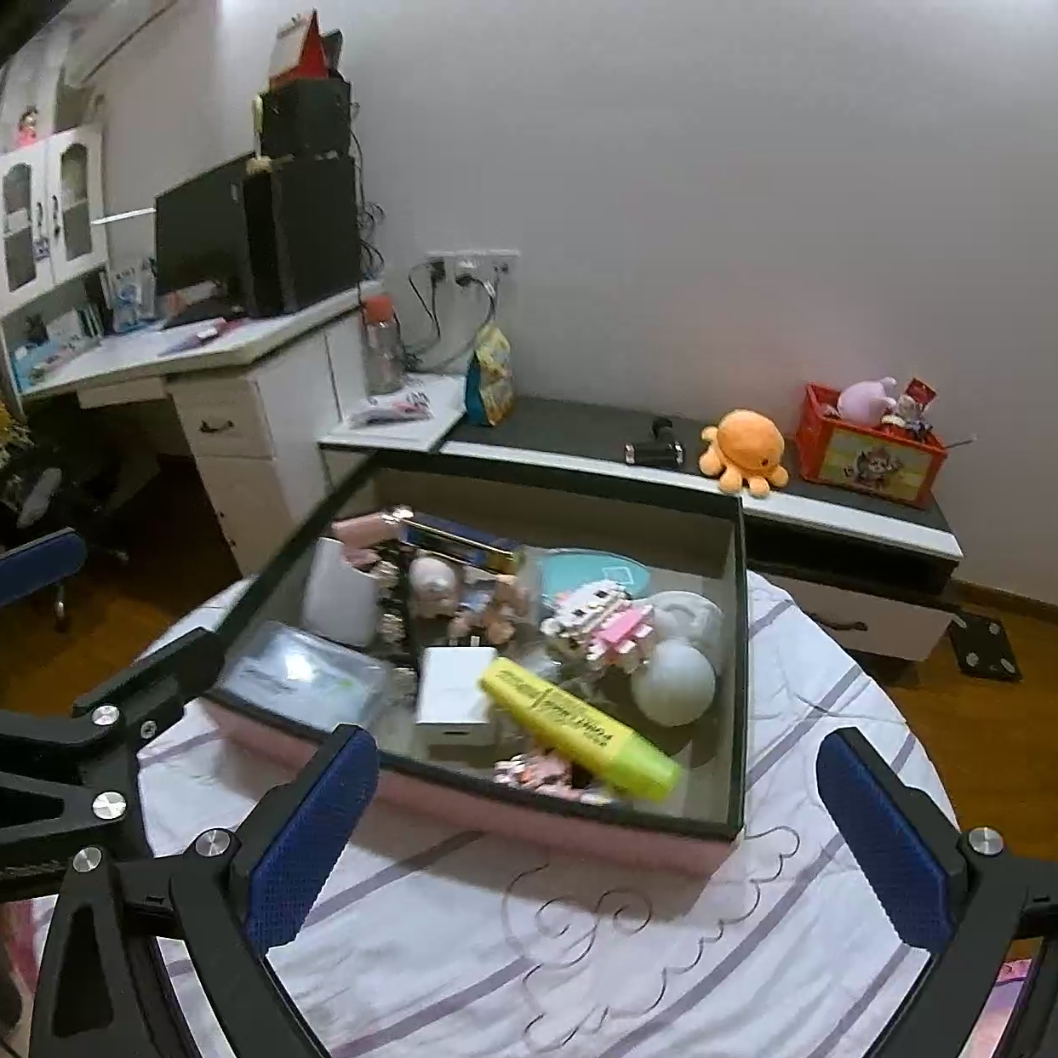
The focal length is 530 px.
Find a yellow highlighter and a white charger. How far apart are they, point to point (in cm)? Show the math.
Yellow highlighter: at (580, 716), depth ≈ 22.5 cm
White charger: at (456, 686), depth ≈ 25.4 cm
Gap across the image ≈ 6.3 cm
Depth gap = 25.4 - 22.5 = 2.9 cm
Total distance = √(gap across the image² + depth gap²) = √(6.3² + 2.9²) = 6.9 cm
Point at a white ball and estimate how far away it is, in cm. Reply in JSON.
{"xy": [677, 682], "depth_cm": 24.1}
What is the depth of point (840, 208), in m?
0.817
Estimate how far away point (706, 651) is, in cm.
25.7
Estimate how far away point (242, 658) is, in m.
0.242
